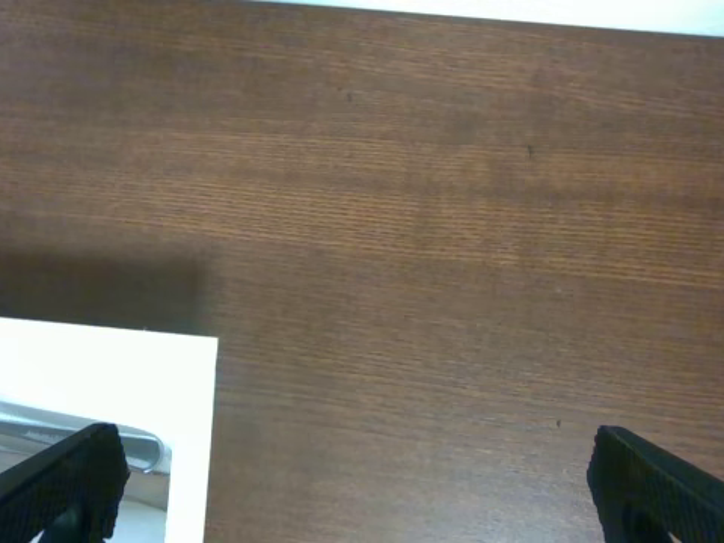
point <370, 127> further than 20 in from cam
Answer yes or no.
No
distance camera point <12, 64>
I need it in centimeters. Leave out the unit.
30.8
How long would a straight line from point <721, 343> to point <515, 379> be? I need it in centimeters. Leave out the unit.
11.8
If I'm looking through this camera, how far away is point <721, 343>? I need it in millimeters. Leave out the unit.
279
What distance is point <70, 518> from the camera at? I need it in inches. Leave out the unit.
3.1
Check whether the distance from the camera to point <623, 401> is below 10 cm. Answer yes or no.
No
